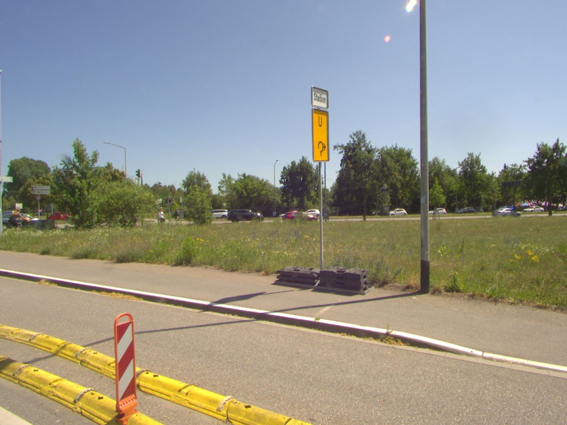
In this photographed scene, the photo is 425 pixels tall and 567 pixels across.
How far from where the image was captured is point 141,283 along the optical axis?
790 cm

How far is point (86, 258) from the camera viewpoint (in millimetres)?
11833

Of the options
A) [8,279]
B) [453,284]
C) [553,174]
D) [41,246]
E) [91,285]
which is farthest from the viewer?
[553,174]

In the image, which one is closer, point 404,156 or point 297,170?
point 297,170

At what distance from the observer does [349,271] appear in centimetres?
666

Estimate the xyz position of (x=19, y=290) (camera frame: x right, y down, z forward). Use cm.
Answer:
(-540, 153, 796)

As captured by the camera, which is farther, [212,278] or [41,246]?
[41,246]

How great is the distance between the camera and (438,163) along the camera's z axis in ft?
255

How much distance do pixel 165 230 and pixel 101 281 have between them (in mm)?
14601

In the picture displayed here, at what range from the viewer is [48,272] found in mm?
9461

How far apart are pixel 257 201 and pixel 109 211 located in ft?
147

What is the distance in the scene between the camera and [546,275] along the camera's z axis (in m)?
6.71

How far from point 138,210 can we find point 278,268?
70.8ft

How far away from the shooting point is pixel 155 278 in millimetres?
8402

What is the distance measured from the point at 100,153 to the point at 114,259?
16.2 m

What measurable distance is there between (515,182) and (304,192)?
45333 mm

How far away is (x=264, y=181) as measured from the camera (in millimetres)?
73695

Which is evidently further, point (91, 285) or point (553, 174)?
point (553, 174)

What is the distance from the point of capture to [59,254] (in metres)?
13.0

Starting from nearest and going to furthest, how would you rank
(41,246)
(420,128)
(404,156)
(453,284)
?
(420,128) < (453,284) < (41,246) < (404,156)

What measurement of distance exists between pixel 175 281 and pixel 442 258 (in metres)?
6.95

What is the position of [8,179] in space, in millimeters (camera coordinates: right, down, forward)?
(-13546, -1581, 19208)

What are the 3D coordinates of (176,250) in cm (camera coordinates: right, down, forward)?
(-351, 118, 1257)
